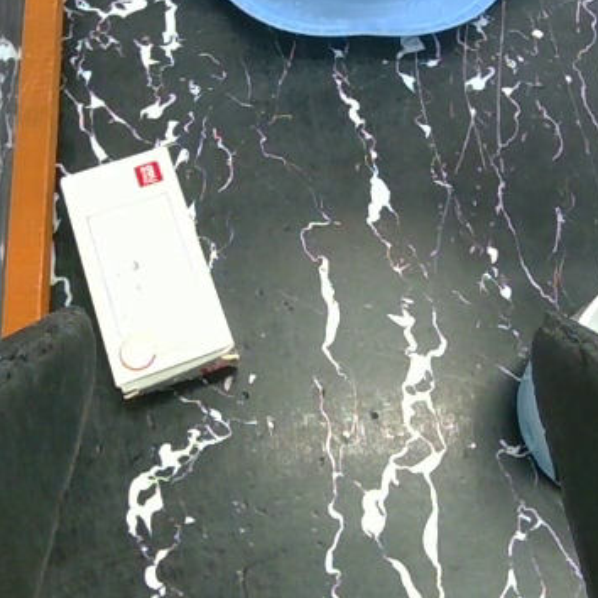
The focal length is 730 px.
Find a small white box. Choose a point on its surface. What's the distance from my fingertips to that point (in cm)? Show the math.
Where the fingertips would meet: at (310, 327), depth ≈ 14.9 cm
Small white box: at (164, 330), depth ≈ 33.1 cm
Forward = object depth − fingertip depth = 33.1 − 14.9 = 18.2 cm
Right of the fingertips ≈ -6.9 cm
Down from the fingertips ≈ 2.3 cm
Total distance = √(forward² + right² + down²) = √(18.2² + (-6.9)² + 2.3²) = 19.6 cm
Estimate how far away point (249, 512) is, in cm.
33.6
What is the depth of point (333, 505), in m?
0.339
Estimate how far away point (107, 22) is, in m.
0.439
